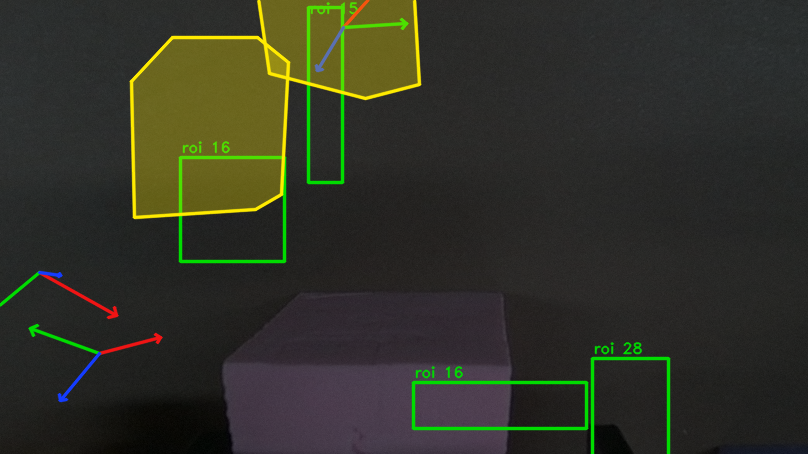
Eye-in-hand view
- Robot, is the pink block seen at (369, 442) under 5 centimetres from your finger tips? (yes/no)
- yes
